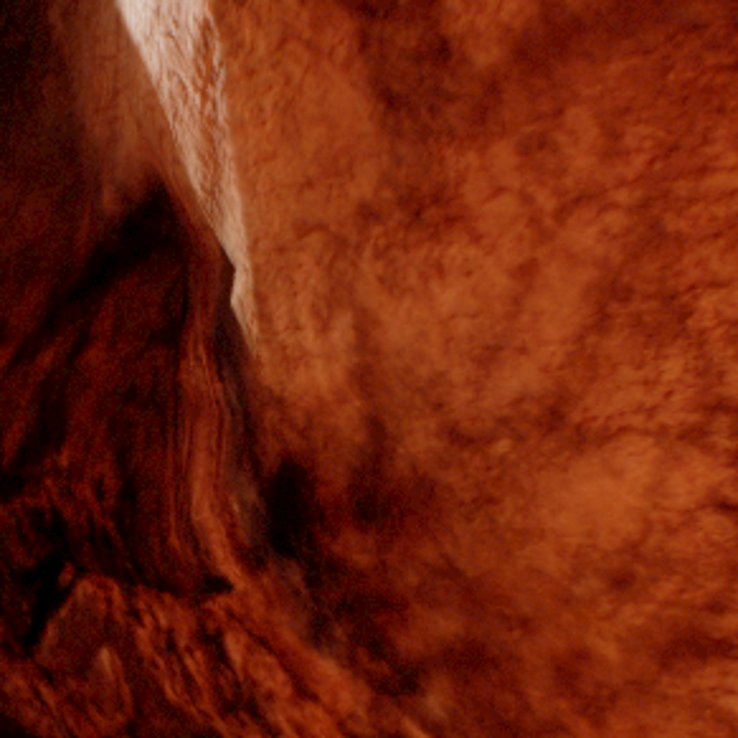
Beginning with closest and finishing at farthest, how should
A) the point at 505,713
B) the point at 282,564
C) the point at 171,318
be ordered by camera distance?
the point at 505,713 < the point at 282,564 < the point at 171,318

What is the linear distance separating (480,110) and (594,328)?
0.95m

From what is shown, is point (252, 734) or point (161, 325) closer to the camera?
point (252, 734)

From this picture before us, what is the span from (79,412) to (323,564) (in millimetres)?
2235

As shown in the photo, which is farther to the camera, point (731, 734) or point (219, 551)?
point (219, 551)

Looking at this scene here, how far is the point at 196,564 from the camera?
15.7 ft

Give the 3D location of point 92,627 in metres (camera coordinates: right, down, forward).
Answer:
(-1.97, 1.85, 5.40)

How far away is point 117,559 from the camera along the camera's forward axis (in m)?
5.15

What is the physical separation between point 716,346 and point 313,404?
1.70 metres

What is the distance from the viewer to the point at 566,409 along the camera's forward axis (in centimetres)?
344

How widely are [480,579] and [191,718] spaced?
255 cm

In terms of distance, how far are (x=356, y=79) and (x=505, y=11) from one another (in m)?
0.63

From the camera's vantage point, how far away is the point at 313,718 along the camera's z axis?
449cm

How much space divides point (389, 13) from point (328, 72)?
1.07 ft

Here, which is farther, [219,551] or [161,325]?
[161,325]

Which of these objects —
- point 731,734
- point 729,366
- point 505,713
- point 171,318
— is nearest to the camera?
point 729,366

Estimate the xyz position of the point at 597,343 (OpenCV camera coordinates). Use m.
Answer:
(0.82, -0.08, 3.36)

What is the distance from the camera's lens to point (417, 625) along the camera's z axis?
4.03 metres

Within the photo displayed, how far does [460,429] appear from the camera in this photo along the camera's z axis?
3.63 metres

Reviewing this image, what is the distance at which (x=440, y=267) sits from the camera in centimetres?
353

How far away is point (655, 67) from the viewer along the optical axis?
3149mm

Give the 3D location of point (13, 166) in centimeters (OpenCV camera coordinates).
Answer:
(-284, -163, 621)

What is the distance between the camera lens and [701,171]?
3137mm
